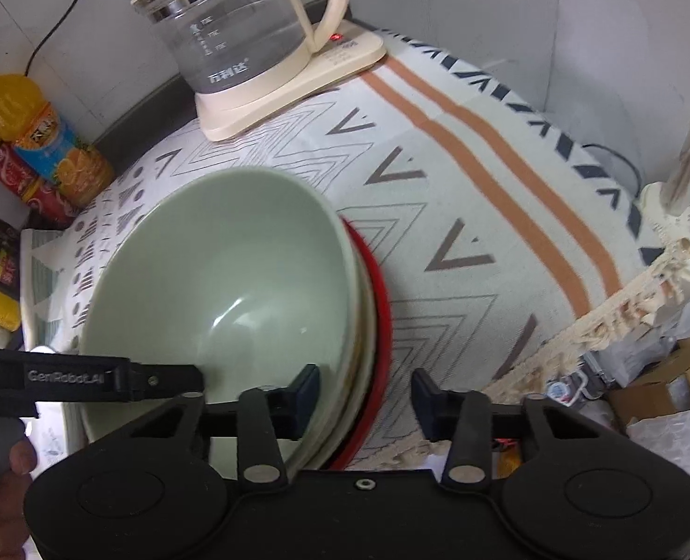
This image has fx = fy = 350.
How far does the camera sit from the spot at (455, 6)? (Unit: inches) 18.1 in
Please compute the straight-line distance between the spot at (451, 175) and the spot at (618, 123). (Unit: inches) 28.5 in
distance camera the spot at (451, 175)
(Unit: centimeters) 23.2 cm
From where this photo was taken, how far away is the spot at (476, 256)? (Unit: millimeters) 204 mm
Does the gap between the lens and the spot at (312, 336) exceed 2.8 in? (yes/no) yes
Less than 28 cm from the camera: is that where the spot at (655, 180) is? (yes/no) no
